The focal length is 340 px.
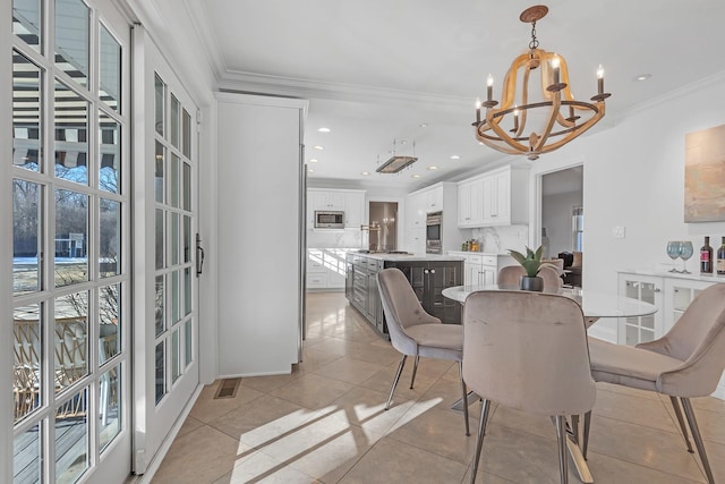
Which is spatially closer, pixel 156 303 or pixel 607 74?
pixel 156 303

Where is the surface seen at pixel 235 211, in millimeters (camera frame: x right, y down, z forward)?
(-991, -238, 2656)

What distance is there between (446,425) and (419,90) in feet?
8.72

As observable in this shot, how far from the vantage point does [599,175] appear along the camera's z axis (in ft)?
12.4

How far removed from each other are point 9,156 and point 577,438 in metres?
2.42

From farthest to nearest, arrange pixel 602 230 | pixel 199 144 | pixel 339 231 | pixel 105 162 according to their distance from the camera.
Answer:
pixel 339 231, pixel 602 230, pixel 199 144, pixel 105 162

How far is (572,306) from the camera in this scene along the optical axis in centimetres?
123

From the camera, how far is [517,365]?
1337 mm

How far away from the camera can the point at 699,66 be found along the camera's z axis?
2.59m

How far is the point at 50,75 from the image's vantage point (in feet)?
3.31

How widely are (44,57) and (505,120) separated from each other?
3.82 meters

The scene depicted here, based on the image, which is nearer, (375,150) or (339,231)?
(375,150)

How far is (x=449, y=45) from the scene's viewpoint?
2336 mm

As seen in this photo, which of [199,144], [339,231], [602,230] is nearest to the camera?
[199,144]

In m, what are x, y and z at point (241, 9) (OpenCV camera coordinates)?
(-0.71, -1.36, 2.00)

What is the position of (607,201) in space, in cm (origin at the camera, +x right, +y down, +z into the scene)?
(263, -44, 366)

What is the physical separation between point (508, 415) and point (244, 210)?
2328 millimetres

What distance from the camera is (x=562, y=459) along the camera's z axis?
1.31 metres

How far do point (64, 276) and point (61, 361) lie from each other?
0.88 ft

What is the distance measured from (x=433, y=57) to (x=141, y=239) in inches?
87.7

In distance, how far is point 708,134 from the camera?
2764 mm

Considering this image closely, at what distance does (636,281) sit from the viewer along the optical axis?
9.86 feet

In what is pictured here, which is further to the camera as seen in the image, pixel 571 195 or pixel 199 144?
pixel 571 195
